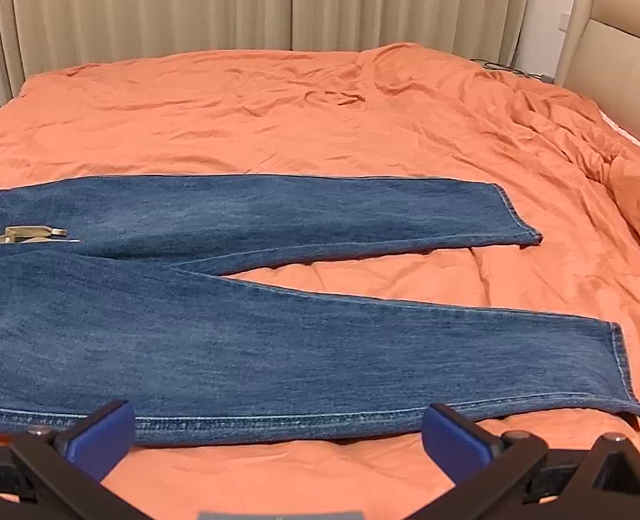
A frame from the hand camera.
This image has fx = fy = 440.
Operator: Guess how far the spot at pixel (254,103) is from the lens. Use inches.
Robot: 35.0 inches
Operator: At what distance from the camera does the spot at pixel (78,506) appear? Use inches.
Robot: 2.2 inches
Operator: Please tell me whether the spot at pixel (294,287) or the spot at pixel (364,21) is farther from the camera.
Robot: The spot at pixel (364,21)
